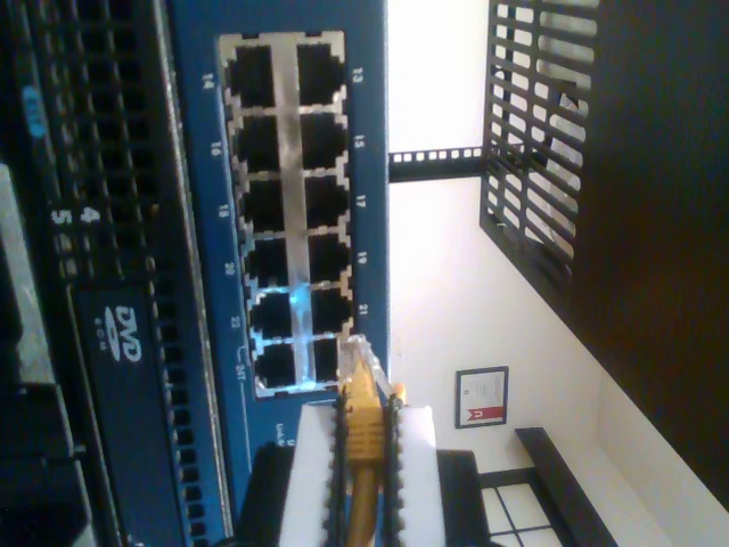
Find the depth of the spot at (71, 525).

6.7in

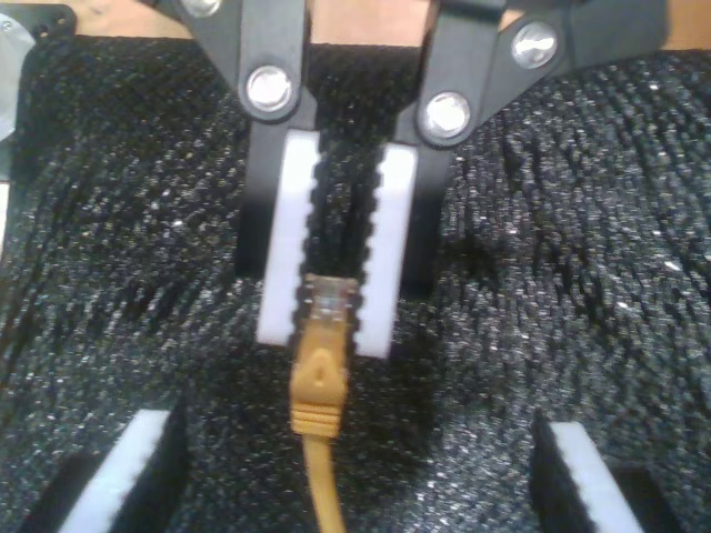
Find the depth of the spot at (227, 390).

15.4in

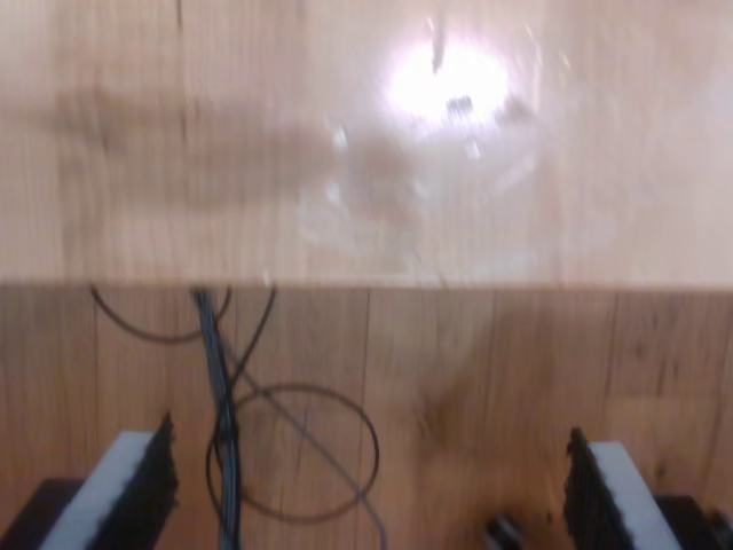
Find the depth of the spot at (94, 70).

9.5in

